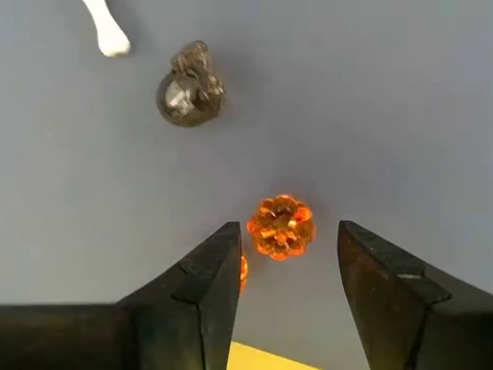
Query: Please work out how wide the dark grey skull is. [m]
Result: Best guess: 0.020 meters.
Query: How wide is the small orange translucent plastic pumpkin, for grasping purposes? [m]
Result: Around 0.022 meters across.
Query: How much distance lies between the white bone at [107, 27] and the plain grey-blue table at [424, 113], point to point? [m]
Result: ~0.104 meters
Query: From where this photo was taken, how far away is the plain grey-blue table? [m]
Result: The plain grey-blue table sits about 0.107 meters away.
